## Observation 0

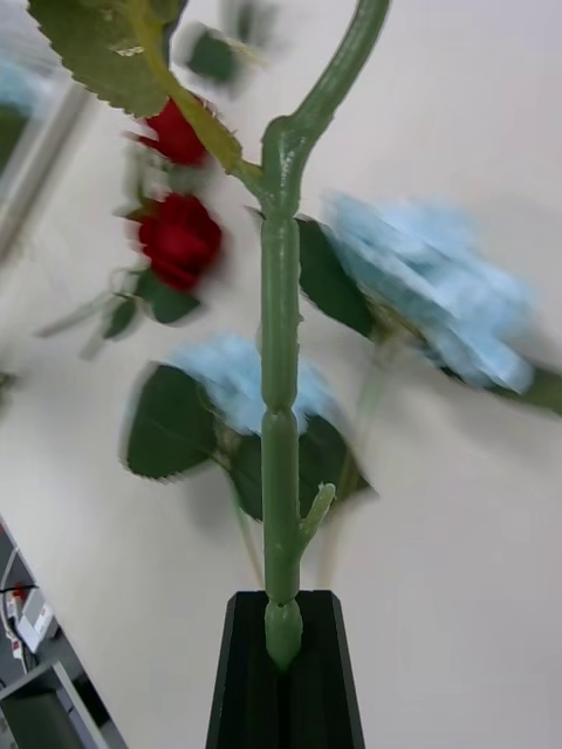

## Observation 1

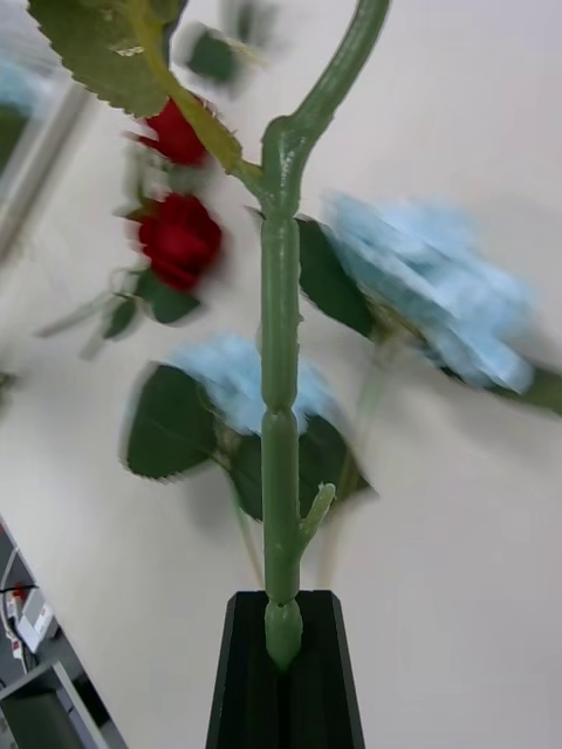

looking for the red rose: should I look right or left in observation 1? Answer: left
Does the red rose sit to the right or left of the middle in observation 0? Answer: left
